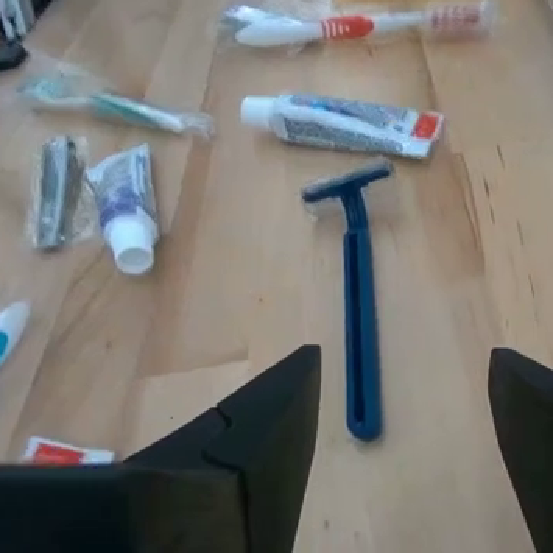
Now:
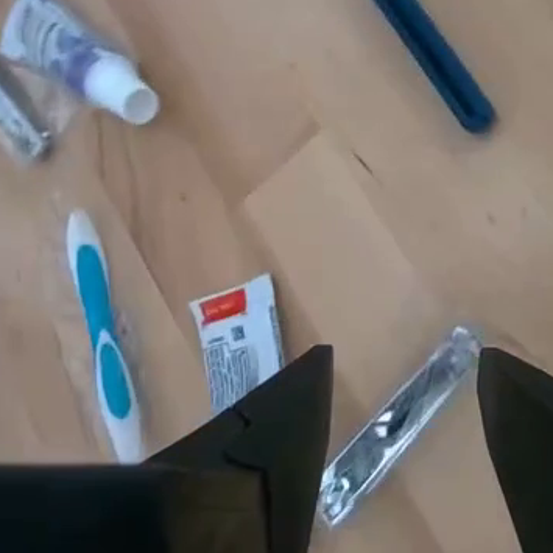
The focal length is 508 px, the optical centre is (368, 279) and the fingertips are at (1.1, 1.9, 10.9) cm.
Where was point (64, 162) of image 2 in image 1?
[54, 264]
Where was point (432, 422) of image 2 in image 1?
out of view
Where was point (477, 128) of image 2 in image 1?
[359, 433]
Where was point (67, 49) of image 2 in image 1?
[121, 195]
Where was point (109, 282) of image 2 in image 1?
out of view
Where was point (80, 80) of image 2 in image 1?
[108, 219]
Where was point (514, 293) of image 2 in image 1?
out of view
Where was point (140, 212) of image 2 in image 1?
[68, 337]
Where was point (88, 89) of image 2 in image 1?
[107, 228]
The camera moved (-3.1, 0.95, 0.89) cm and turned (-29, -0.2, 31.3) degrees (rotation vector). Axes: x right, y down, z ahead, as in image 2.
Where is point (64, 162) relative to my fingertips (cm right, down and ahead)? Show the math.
Match in image 1: (54, 264)
Lens distortion: small
With the camera's turn undone = (54, 264) rotated by (29, 0.2, -31.3) degrees = (7, 184)
Parallax in x = 7 - 64 = -57 px
Pixels from centre = 7 - 368 = -361 px
Depth = (focal length * move right - pixels from centre * move ahead) / parallax = (508 * (-3.1) - (-361) * 0.89) / (-57) = (-1574.8 - (-321.29)) / (-57) = -1253.51 / (-57) = 22.0 cm
Right of the camera = (x - centre x) * depth / focal length = (64 - 368) * 22.0 / 508 = -13.2 cm
Down from the camera = (y - centre y) * depth / focal length = (162 - 279) * 22.0 / 508 = -5.1 cm
Offset = (right, down, depth) - fingertips = (-13.2, -5.1, 22.0) - (1.1, 1.9, 10.9) = (-14.3, -7.0, 11.1) cm
Is that point where the fingertips would close? no
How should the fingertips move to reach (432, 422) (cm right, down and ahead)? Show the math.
Match in image 1: out of view, so can't triangulate
Estimated depth ≈ 16.1 cm
Right of the camera = (x - centre x) * depth / focal length = (432 - 368) * 16.1 / 508 = 2.0 cm
Down from the camera = (y - centre y) * depth / focal length = (422 - 279) * 16.1 / 508 = 4.5 cm
Offset = (right, down, depth) - fingertips = (2.0, 4.5, 16.1) - (1.1, 1.9, 10.9) = (0.9, 2.6, 5.2) cm
Is that point where the fingertips would close? no
